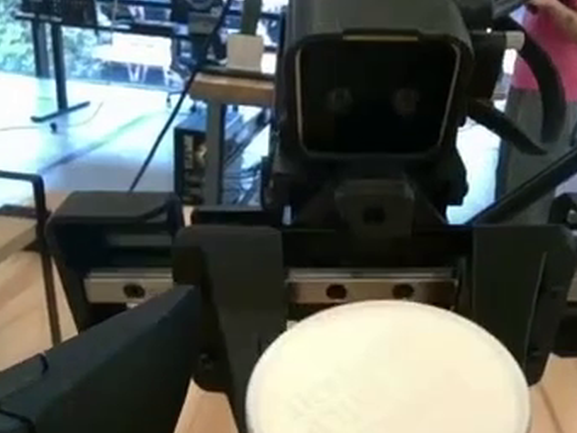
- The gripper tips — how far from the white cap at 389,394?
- Roughly 2.5 cm
